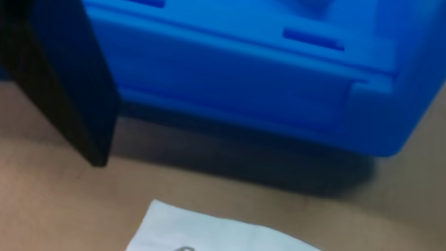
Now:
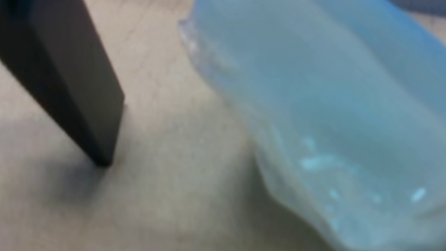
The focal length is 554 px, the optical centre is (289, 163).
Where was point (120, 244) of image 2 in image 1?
out of view
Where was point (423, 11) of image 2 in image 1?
[301, 189]
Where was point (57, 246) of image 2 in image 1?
out of view
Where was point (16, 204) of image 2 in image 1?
out of view
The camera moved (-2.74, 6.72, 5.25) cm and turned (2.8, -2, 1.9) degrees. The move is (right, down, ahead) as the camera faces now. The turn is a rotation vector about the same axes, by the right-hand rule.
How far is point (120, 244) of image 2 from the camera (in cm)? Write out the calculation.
Same point in image 1: out of view, so can't triangulate
Depth by eye ≈ 9.9 cm
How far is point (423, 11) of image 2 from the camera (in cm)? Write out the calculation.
Same point in image 1: (301, 189)
Lens distortion: small
With the camera's turn undone = (301, 189) rotated by (-2.8, 2, -1.9) degrees = (322, 216)
Parallax in y = 216 − 11 = 205 px
Pixels from centre = 216 − 163 = 53 px
Depth = (focal length × move down − pixels from centre × move ahead) / parallax = (554 × 6.72 − 53 × 5.25) / 205 = (3722.88 − 278.25) / 205 = 3444.63 / 205 = 16.8 cm
